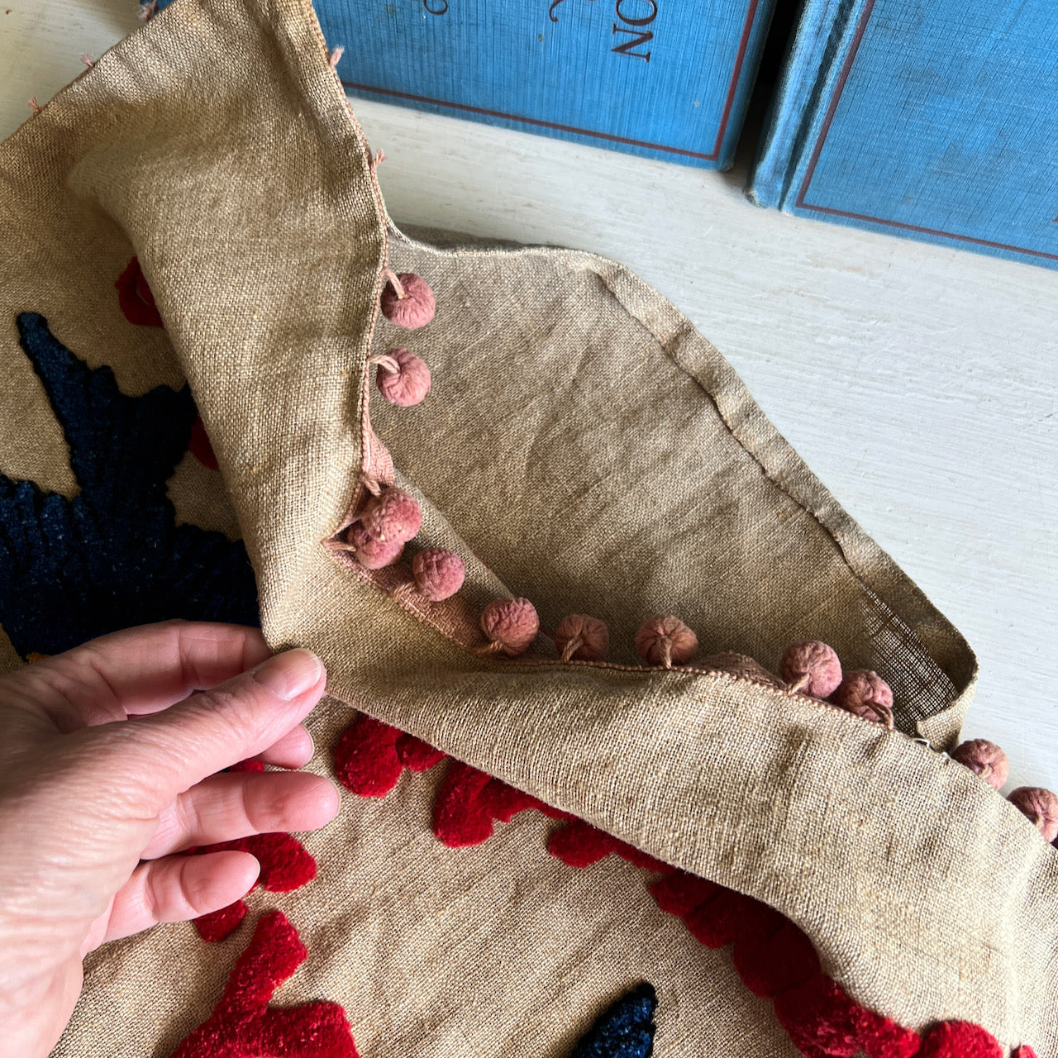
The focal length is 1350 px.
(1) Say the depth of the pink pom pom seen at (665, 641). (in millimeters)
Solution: I'd say 300 mm.
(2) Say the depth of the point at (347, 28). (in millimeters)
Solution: I'd say 397 mm.
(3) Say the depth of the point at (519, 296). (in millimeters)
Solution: I'd say 363 mm.
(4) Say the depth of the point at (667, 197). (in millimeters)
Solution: I'd say 415 mm.
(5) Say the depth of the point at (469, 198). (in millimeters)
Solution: I'd say 414 mm.
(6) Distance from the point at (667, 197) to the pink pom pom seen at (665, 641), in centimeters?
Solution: Approximately 17.1 cm.
